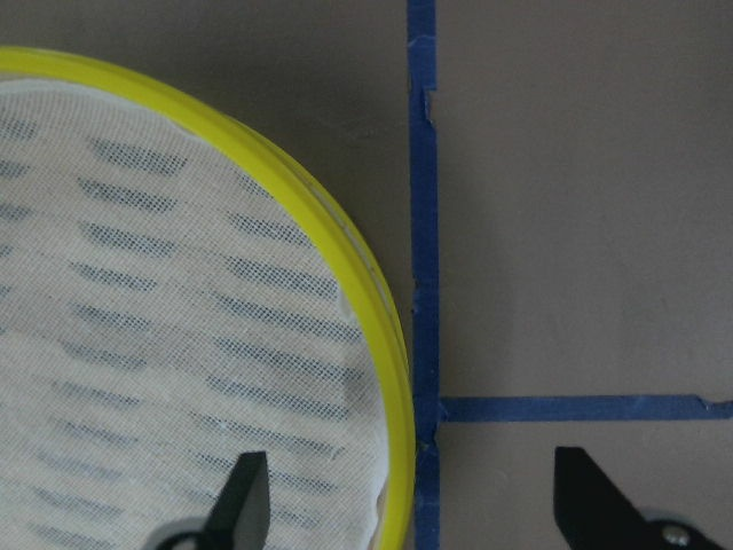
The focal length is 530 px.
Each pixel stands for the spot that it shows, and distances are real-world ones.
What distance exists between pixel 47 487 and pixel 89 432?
0.090ft

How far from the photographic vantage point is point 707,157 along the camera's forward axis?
18.8 centimetres

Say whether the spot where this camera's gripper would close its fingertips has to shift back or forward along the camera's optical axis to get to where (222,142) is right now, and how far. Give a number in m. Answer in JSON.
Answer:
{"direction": "back", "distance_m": 0.027}

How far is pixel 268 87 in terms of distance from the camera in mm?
192

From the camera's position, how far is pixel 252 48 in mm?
190

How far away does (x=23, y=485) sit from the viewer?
19.0 cm

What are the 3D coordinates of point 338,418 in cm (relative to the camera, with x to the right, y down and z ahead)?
(-1.0, 4.8, 17.9)

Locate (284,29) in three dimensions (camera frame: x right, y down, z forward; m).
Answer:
(-0.030, -0.087, 0.188)

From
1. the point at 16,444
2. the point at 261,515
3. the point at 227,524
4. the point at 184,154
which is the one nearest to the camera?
the point at 227,524

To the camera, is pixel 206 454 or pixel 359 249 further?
pixel 206 454

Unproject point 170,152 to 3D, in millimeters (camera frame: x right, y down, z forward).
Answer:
(-62, -38, 167)

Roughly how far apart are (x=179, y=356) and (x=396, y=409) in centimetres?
8.2

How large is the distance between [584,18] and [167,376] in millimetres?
188

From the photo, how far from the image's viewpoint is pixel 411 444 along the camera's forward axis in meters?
0.145

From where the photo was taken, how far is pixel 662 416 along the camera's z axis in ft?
0.662

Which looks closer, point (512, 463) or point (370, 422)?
point (370, 422)

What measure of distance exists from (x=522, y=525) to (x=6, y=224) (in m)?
0.218

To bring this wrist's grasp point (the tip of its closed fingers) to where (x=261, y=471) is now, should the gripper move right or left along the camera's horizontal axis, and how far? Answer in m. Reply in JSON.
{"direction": "left", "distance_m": 0.040}

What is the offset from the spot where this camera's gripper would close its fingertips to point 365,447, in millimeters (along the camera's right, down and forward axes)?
(-13, 0, 17)

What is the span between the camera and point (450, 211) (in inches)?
7.66

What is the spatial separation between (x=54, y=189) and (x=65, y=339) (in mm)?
51

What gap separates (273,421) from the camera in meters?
0.181

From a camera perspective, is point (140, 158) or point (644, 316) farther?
point (644, 316)

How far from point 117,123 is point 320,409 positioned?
112 millimetres

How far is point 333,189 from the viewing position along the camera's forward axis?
19.6 centimetres

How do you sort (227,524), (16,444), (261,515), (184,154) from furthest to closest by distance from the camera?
(16,444)
(184,154)
(261,515)
(227,524)

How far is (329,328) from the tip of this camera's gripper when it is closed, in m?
0.049
